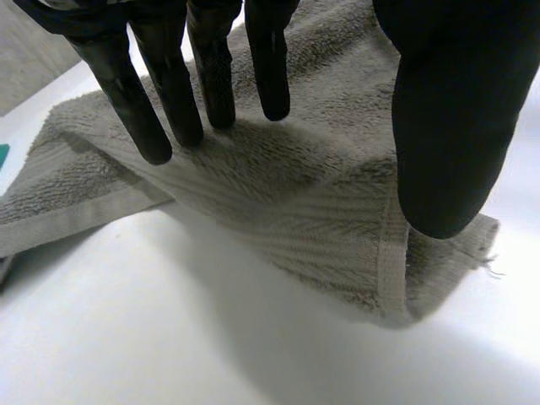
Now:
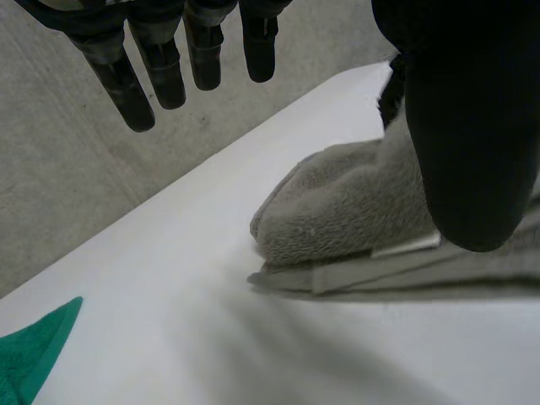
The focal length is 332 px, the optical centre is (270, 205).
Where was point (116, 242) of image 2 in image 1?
[39, 105]
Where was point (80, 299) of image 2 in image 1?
[7, 145]
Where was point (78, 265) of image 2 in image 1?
[2, 129]
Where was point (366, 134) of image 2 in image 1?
out of view
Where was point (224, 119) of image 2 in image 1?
out of view
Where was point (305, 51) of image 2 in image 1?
out of view
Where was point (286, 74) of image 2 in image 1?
out of view
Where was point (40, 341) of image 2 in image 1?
out of view
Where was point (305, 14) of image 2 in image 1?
out of view
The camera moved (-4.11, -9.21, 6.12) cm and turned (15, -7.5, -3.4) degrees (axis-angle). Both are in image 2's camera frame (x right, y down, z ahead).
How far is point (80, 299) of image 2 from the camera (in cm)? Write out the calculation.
In image 1: (7, 145)
Lens distortion: small
With the camera's turn undone = (7, 145) rotated by (-15, 7.5, 3.4) degrees = (76, 221)
Disparity in y = 221 − 299 = -78 px
Pixels from centre = 221 − 205 = 16 px
Depth = (focal length × move down − pixels from centre × move ahead) ÷ disparity = (332 × (-9.21) − 16 × 6.12) ÷ (-78) = (-3057.72 − 97.92) ÷ (-78) = -3155.64 ÷ (-78) = 40.5 cm
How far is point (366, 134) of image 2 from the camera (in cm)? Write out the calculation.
In image 1: out of view, so can't triangulate
Depth by eye ≈ 46.8 cm
